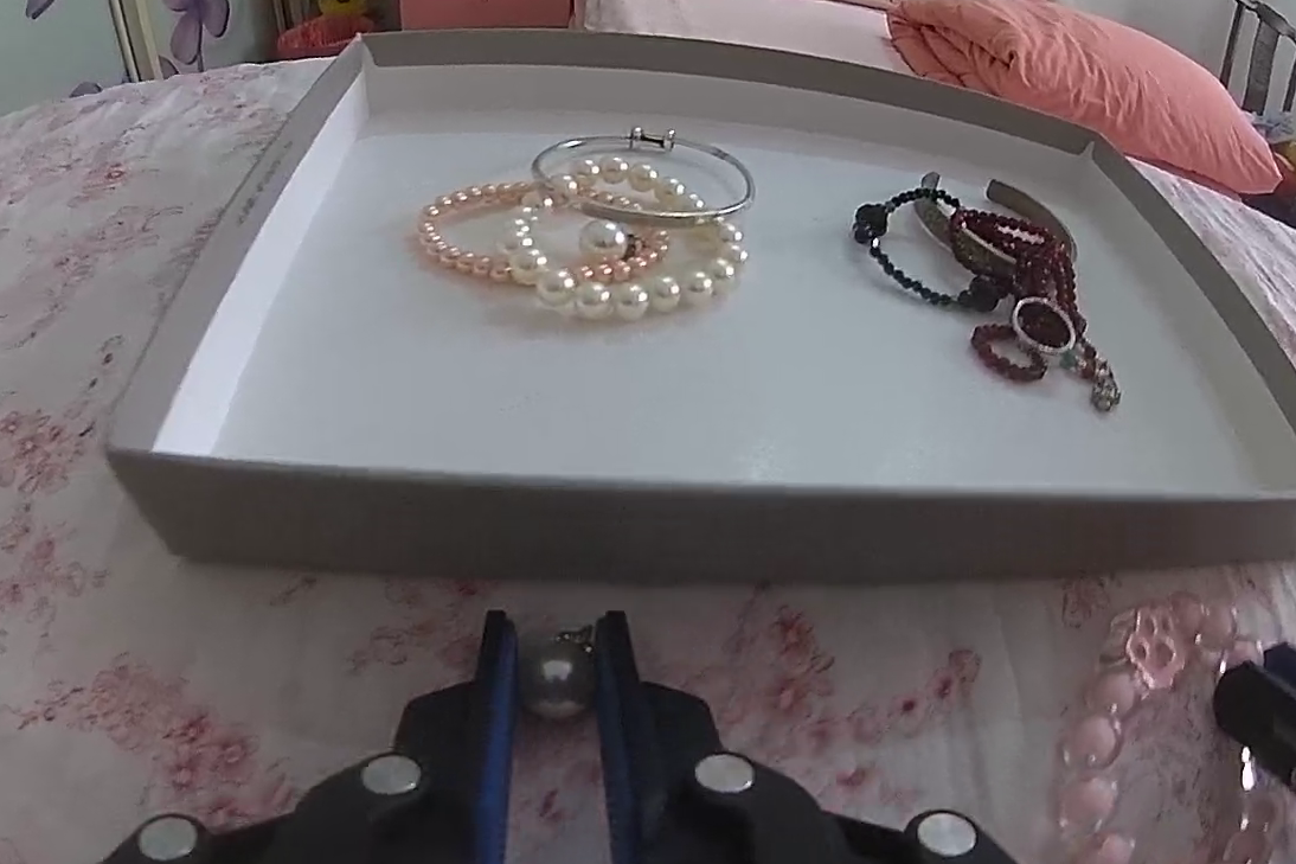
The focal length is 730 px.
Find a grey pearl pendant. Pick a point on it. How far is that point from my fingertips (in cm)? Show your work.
Where the fingertips would meet: at (553, 649), depth ≈ 13.1 cm
Grey pearl pendant: at (555, 667), depth ≈ 12.4 cm
Forward = object depth - fingertip depth = 12.4 - 13.1 = -0.7 cm
Right of the fingertips ≈ 0.0 cm
Down from the fingertips ≈ 0.2 cm
Distance = sqrt(forward^2 + right^2 + down^2) = sqrt((-0.7)^2 + 0.0^2 + 0.2^2) = 0.7 cm
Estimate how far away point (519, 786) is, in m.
0.113
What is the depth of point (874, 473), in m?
0.154
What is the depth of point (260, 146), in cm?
24.7
